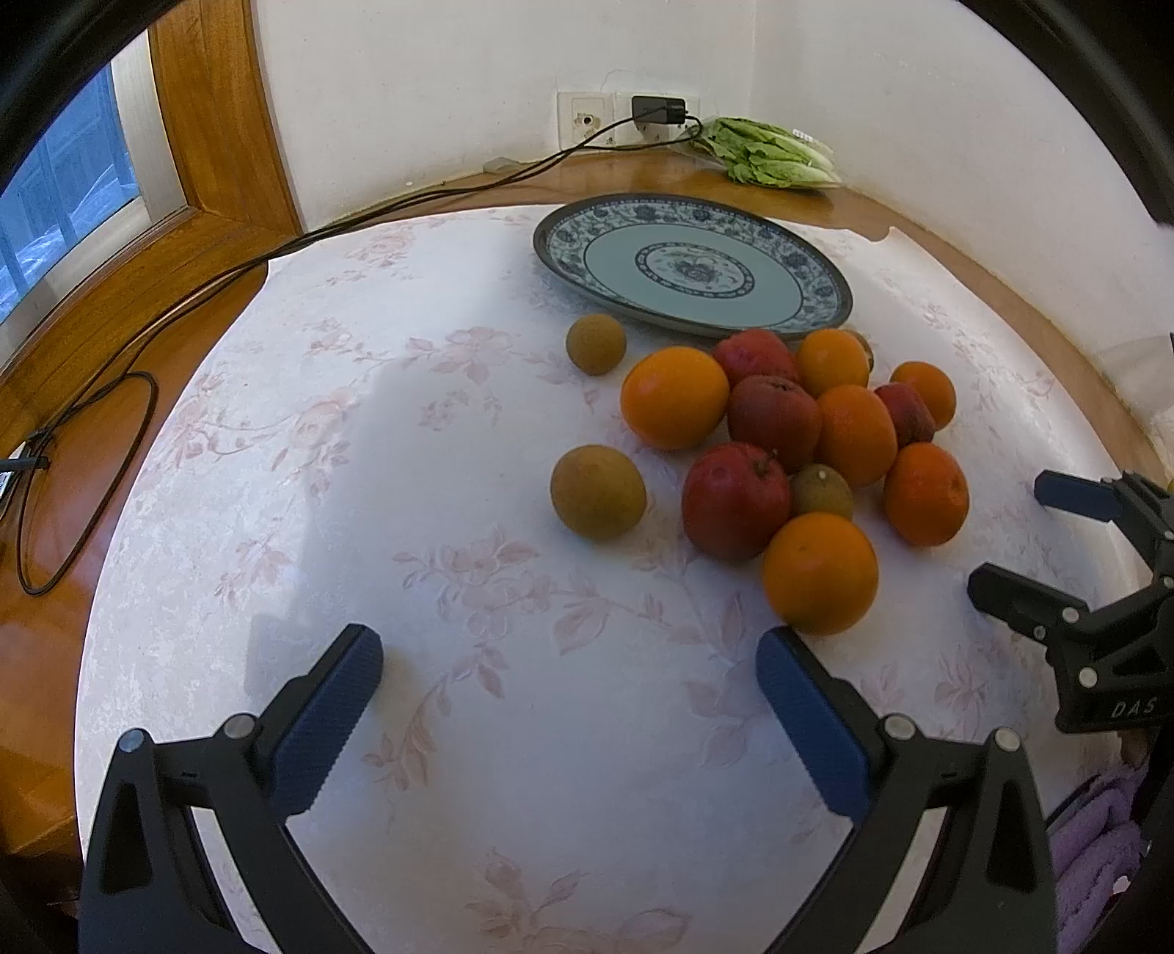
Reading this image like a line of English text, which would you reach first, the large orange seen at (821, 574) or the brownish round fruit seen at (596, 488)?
The brownish round fruit.
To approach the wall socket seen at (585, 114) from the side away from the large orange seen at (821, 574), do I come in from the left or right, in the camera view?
Left.
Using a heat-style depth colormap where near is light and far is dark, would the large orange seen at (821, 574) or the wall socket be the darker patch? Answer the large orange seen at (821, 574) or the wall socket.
The wall socket.
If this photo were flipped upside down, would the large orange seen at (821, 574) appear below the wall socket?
No.
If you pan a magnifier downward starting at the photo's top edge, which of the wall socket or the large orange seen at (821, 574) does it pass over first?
The wall socket.
